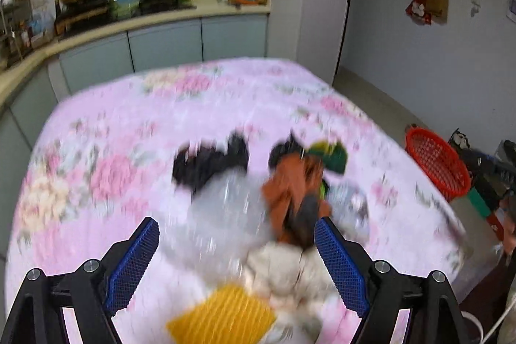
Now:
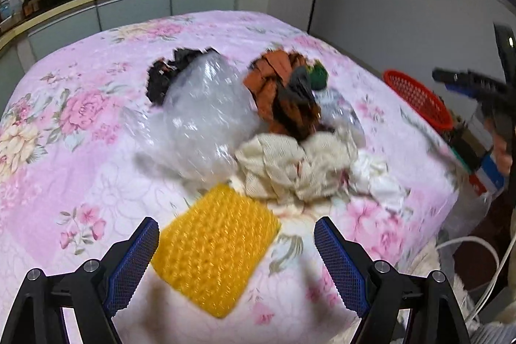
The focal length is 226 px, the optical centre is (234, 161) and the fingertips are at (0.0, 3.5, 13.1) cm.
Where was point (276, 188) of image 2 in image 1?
[278, 288]
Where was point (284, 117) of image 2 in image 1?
[293, 229]
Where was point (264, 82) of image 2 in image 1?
[280, 194]
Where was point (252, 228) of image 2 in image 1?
[253, 319]
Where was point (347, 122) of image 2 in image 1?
[354, 227]
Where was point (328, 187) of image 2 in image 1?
[324, 289]
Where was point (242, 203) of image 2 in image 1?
[248, 299]
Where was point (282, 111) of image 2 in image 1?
[292, 225]
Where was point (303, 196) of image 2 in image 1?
[300, 296]
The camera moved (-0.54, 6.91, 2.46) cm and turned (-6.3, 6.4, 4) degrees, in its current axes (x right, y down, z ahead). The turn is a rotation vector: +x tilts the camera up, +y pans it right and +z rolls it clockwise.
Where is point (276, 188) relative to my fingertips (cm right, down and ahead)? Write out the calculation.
In image 1: (278, 288)
Lens distortion: too large to triangulate
Estimated depth ~ 16.0 cm
Right of the camera = (x - centre x) * depth / focal length = (276 - 234) * 16.0 / 226 = 3.0 cm
Down from the camera = (y - centre y) * depth / focal length = (188 - 161) * 16.0 / 226 = 1.9 cm
Offset = (right, down, depth) - fingertips = (3.0, 1.9, 16.0) - (0.0, 3.5, 13.1) = (3.0, -1.6, 2.9) cm
Between the fingers? no
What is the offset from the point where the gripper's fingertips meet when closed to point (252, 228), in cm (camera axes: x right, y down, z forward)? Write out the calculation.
In image 1: (253, 319)
Lens distortion: too large to triangulate
Estimated depth ~ 14.1 cm
Right of the camera = (x - centre x) * depth / focal length = (252 - 234) * 14.1 / 226 = 1.1 cm
Down from the camera = (y - centre y) * depth / focal length = (228 - 161) * 14.1 / 226 = 4.2 cm
Offset = (right, down, depth) - fingertips = (1.1, 4.2, 14.1) - (0.0, 3.5, 13.1) = (1.1, 0.7, 1.0) cm
Between the fingers? maybe
